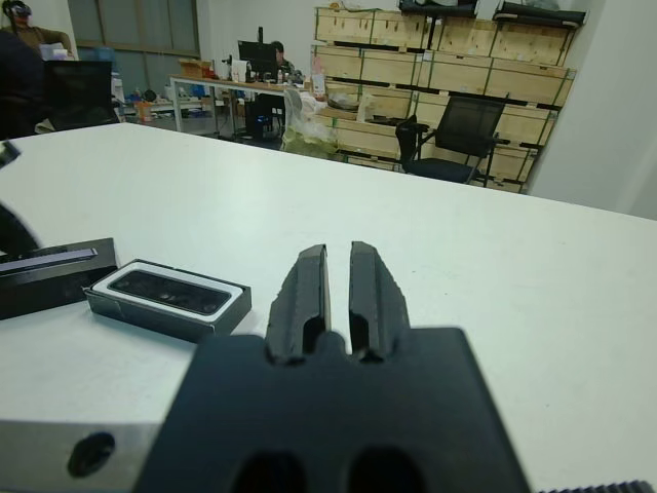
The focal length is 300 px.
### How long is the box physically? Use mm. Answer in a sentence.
End to end, the box spans about 108 millimeters.

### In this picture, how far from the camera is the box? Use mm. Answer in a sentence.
In this image, the depth of the box is roughly 211 millimeters.

